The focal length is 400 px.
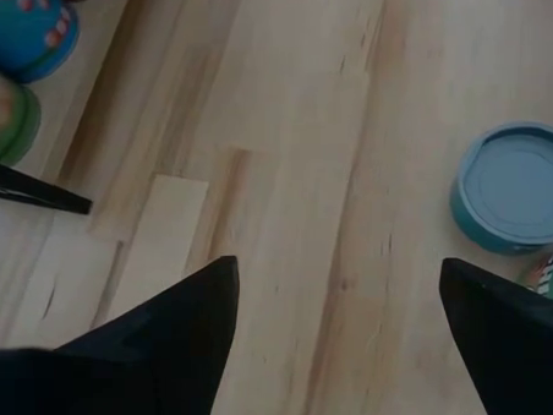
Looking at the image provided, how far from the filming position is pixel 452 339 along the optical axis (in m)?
0.207

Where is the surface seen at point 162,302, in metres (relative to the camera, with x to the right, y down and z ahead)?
(-0.022, 0.018, 0.078)

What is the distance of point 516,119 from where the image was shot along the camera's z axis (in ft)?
0.755

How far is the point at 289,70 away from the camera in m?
0.284

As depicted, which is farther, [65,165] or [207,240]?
[65,165]

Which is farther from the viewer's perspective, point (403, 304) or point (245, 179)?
point (245, 179)

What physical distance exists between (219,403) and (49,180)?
173 mm

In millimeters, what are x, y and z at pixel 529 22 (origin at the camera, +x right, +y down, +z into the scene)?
(166, -121, 245)

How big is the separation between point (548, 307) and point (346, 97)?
0.215 metres

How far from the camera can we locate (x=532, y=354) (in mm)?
66

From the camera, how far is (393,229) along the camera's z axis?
232mm

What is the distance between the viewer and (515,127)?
0.196 meters

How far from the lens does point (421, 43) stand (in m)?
0.262

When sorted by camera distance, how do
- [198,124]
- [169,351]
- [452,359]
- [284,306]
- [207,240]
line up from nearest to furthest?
1. [169,351]
2. [452,359]
3. [284,306]
4. [207,240]
5. [198,124]

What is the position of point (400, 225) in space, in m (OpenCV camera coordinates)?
(0.074, 0.011, 0.231)

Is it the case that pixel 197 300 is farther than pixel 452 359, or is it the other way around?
pixel 452 359

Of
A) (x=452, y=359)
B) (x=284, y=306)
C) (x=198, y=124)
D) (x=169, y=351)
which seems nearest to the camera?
(x=169, y=351)

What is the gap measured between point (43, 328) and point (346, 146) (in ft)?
0.771

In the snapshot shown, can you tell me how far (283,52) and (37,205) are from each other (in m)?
0.212

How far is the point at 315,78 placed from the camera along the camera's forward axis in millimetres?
276

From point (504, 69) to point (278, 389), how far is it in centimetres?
24.1

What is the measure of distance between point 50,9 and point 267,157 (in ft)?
0.542

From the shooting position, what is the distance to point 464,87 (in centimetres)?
24.5
